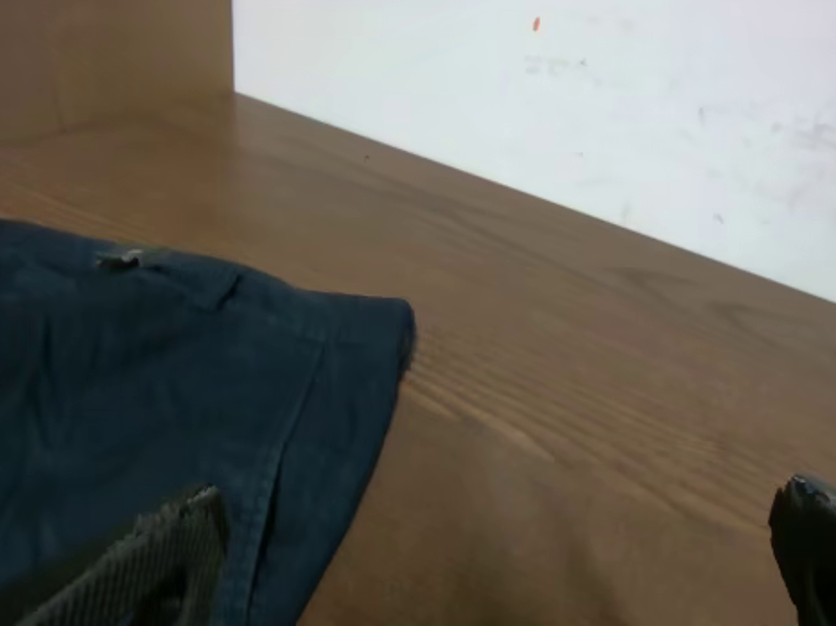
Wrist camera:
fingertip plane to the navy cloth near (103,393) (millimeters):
161
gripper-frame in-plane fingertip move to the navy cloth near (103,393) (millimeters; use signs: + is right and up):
(-193, -90)
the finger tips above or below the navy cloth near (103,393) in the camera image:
below
